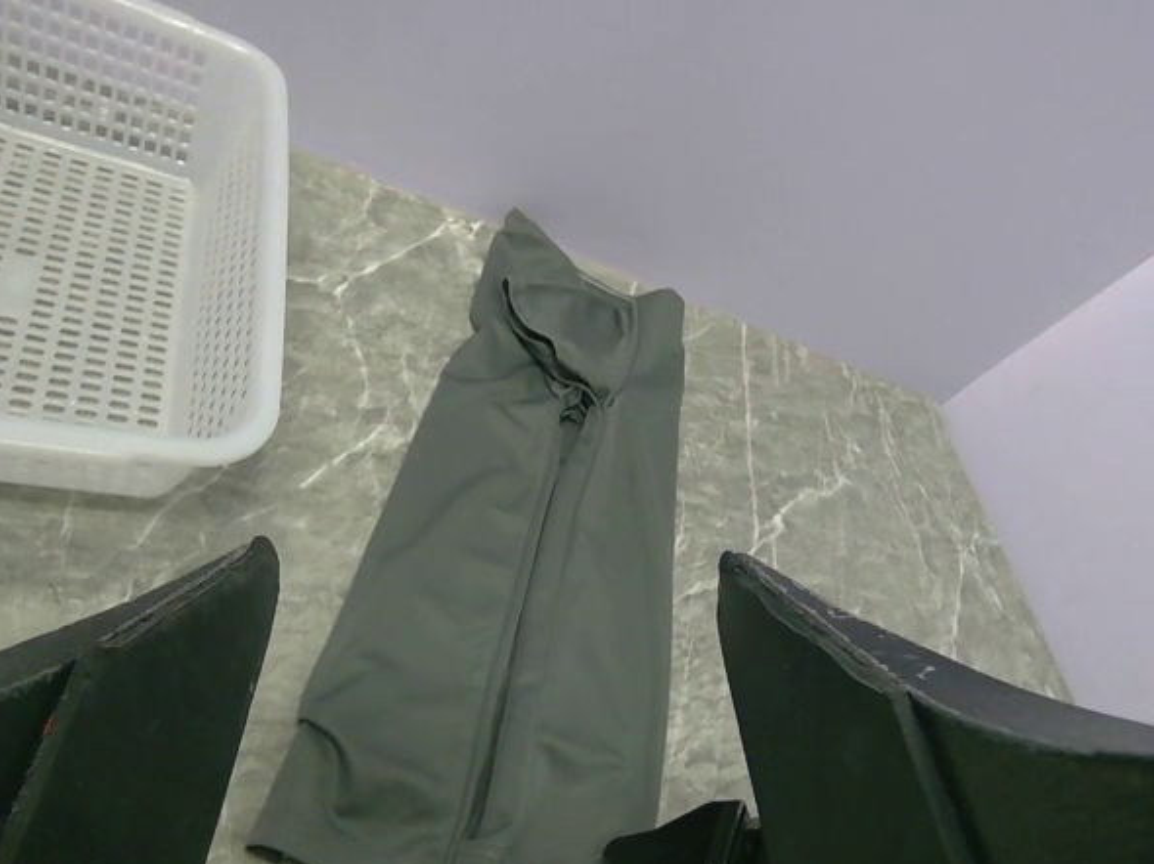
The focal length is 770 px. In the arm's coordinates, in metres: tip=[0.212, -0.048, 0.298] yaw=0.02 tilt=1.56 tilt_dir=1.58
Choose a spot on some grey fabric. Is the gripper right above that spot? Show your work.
Grey fabric: at (482, 718)
Where the gripper would land: (212, 853)
Offset right in the image ≈ 0.131 m
Offset up in the image ≈ 0.089 m
Image right, in the arm's axes = (cos(yaw), sin(yaw)) = (cos(0.02), sin(0.02)) = (1.000, 0.020)
Image up, in the arm's axes = (-sin(yaw), cos(yaw)) = (-0.020, 1.000)
Move = offset right × image right + offset up × image up = 0.131 × (1.000, 0.020) + 0.089 × (-0.020, 1.000) = (0.129, 0.092) m
New position = tip + move = (0.212, -0.048) + (0.129, 0.092) = (0.341, 0.044) m
Distance to move = √(0.129² + 0.092²) = 0.158 m
Lined up (within 0.02 m)? 0.158 ≥ 0.02, so no
